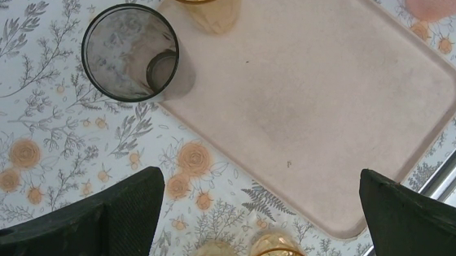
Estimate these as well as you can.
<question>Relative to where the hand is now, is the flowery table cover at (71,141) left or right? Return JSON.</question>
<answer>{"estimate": "left"}</answer>
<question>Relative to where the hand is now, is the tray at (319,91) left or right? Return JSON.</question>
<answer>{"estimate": "right"}</answer>
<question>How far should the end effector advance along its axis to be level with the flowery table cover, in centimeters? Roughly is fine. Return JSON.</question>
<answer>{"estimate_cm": 17}</answer>
